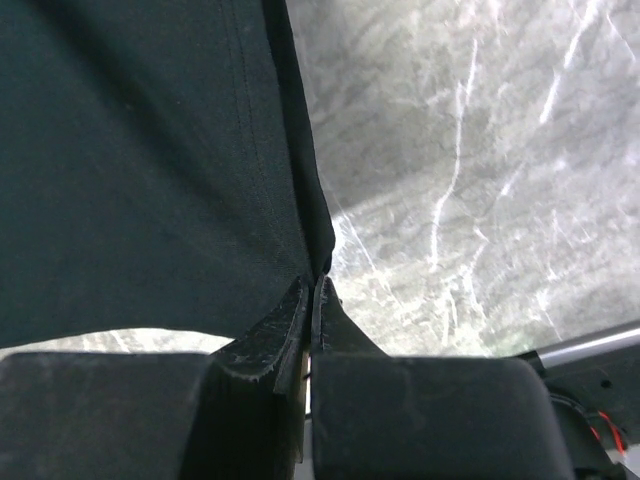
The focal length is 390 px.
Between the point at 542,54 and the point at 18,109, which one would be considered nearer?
the point at 542,54

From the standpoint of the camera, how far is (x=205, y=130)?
0.756 ft

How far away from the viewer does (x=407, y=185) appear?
9.28 inches

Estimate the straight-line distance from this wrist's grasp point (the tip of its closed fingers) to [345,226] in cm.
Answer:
10.5

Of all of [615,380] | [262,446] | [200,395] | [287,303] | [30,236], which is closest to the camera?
[200,395]

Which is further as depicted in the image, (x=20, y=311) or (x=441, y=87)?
(x=20, y=311)

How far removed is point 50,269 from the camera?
0.286 meters

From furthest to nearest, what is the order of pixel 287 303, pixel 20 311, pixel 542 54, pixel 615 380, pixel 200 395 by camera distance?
pixel 20 311 → pixel 615 380 → pixel 542 54 → pixel 287 303 → pixel 200 395

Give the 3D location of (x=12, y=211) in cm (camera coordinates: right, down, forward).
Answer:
(-22.4, -1.9, 27.5)

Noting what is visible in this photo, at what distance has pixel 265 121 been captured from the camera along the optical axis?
0.722 feet

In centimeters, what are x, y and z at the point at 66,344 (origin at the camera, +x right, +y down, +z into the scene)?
(-21.1, 8.6, 31.3)

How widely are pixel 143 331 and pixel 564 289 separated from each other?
0.969 feet

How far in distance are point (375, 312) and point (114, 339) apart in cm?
20.5

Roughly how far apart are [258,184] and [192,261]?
0.076 metres

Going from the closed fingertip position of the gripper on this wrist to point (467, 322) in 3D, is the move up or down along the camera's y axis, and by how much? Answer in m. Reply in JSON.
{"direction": "down", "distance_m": 0.037}

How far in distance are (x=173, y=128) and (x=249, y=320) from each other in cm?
13.3

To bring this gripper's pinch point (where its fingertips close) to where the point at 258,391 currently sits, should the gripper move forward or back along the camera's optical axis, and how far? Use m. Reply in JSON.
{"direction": "back", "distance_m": 0.105}

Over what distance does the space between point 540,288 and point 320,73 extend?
0.613 ft

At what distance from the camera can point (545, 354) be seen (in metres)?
0.256

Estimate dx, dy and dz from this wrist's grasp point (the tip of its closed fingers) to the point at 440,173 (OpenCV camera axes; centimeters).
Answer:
(7.1, -5.6, 8.1)

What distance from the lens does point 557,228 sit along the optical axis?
231mm

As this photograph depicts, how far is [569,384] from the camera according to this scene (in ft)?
0.828

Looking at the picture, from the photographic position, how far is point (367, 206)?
0.243 metres

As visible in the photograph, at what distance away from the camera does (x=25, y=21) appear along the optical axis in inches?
8.98

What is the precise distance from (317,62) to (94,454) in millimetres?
224

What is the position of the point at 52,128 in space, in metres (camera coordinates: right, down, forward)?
(-0.178, -0.071, 0.251)

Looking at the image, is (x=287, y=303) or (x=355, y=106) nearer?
(x=287, y=303)
